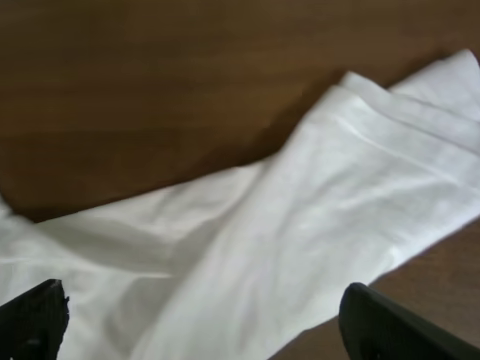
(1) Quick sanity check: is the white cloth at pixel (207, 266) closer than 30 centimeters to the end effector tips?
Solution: Yes.
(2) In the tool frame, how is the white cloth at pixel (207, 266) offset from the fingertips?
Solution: Right 0.2 centimeters, down 8.5 centimeters, forward 11.7 centimeters.
